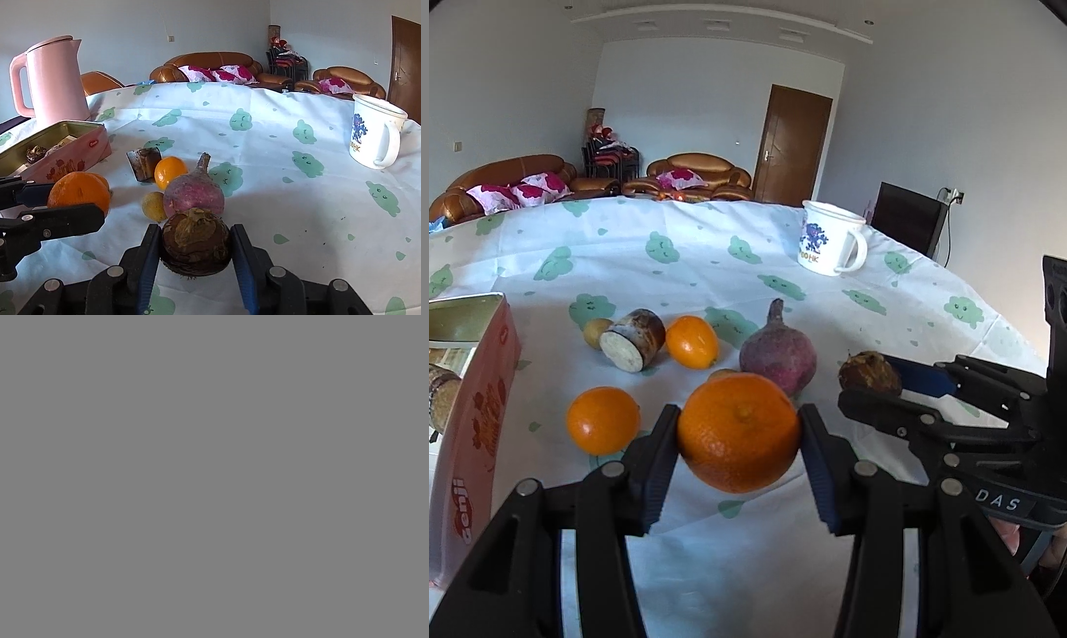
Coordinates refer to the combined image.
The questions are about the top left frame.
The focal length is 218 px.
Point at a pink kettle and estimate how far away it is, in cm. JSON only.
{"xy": [53, 82], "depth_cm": 36.5}
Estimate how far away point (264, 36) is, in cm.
367.5
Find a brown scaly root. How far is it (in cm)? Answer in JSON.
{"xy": [196, 246], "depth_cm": 10.0}
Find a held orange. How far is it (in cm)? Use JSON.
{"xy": [79, 193], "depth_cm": 12.5}
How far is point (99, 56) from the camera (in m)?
2.144
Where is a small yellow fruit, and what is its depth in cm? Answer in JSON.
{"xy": [152, 206], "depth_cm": 18.3}
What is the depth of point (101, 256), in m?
0.158
